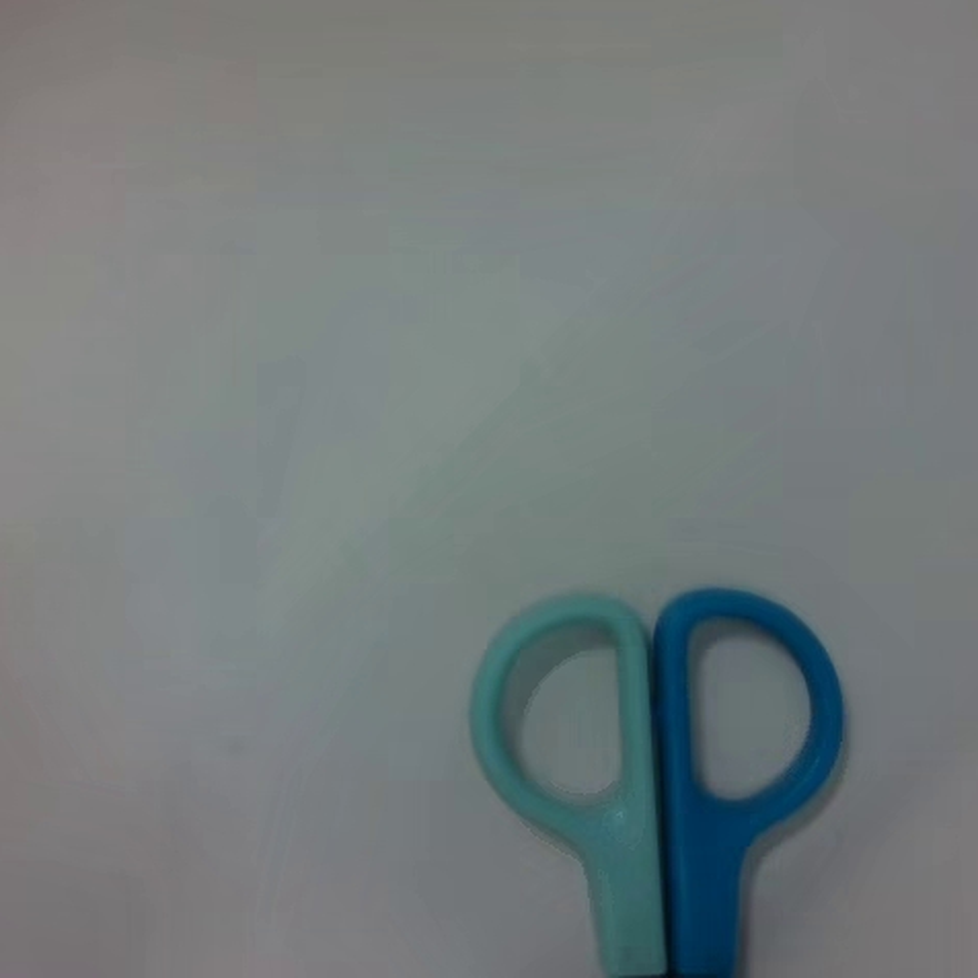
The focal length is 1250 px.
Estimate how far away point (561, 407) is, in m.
0.194
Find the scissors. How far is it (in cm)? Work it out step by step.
Location: (683, 921)
Endpoints: (490, 782), (826, 782)
Apparent span = 826 - 490 = 336 px
Physical span ≈ 4.8 cm
Depth = focal length × physical span / apparent span = 1250 × 4.8 / 336 = 17.9 cm
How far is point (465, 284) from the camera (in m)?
0.197
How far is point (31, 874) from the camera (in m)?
0.197
